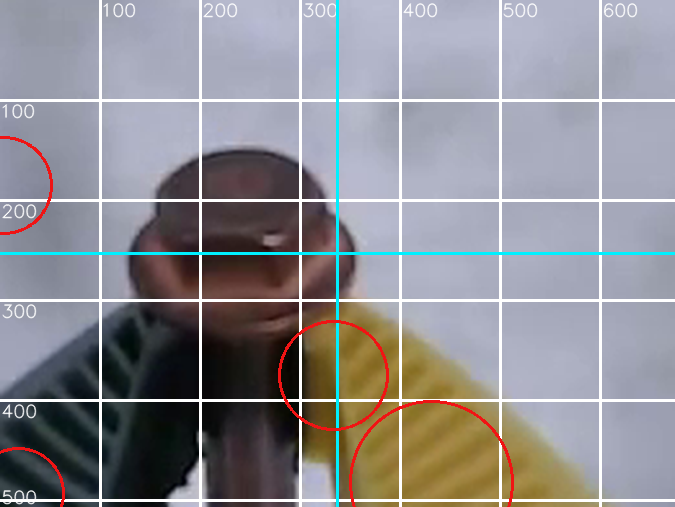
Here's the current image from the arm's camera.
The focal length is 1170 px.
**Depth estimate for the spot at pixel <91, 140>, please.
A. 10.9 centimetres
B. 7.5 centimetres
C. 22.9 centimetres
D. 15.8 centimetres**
D. 15.8 centimetres

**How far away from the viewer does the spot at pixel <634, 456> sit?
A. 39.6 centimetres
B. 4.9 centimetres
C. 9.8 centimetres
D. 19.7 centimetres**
D. 19.7 centimetres

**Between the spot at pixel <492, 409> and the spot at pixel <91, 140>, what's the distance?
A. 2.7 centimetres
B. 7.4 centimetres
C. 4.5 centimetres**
B. 7.4 centimetres

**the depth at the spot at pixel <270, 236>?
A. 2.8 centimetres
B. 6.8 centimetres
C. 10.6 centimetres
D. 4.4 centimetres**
C. 10.6 centimetres

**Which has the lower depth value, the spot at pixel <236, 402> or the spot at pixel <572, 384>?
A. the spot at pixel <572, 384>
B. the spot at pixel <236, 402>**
B. the spot at pixel <236, 402>

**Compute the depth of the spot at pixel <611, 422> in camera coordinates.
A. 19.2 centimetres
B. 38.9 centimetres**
A. 19.2 centimetres

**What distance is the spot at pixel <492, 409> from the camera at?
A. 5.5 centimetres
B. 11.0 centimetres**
B. 11.0 centimetres

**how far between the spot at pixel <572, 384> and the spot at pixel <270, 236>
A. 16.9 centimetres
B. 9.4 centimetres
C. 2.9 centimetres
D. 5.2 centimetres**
B. 9.4 centimetres

